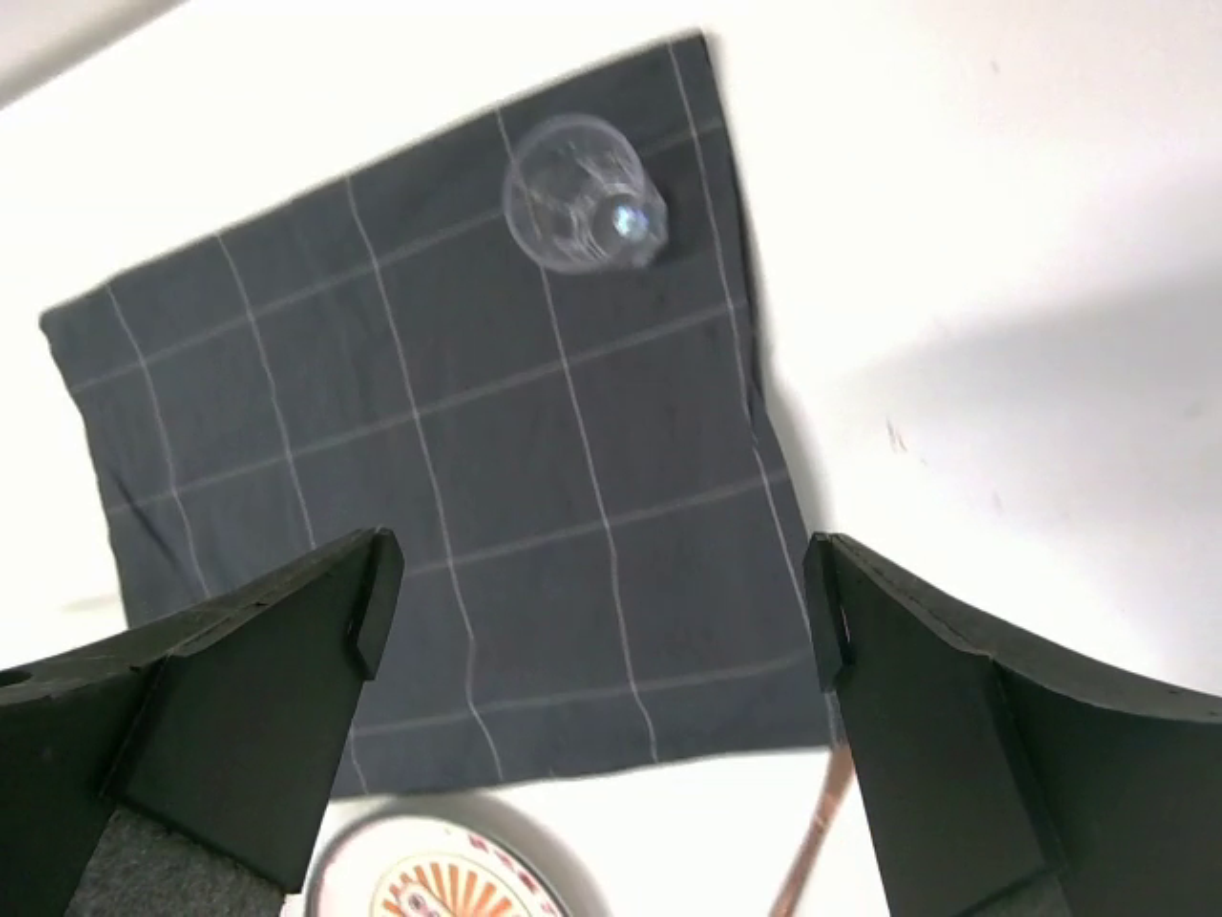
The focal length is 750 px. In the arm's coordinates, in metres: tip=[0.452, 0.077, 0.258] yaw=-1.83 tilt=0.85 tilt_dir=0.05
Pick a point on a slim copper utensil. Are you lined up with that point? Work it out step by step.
Slim copper utensil: pixel (837, 778)
Where the gripper would land, going straight down: (776, 459)
Error right in the image ≈ 0.032 m
Error up in the image ≈ -0.163 m
Image right, in the arm's axes = (cos(yaw), sin(yaw)) = (cos(-1.83), sin(-1.83)) = (-0.256, -0.967)
Image up, in the arm's axes = (-sin(yaw), cos(yaw)) = (0.967, -0.256)
Move = error right · image right + error up · image up = 0.032 · (-0.256, -0.967) + (-0.163) · (0.967, -0.256) = (-0.166, 0.011) m
Goal = tip + move = (0.452, 0.077) + (-0.166, 0.011) = (0.286, 0.088) m
Distance to move = √((-0.166)² + 0.011²) = 0.166 m
Lined up (within 0.02 m)? 0.166 ≥ 0.02, so no
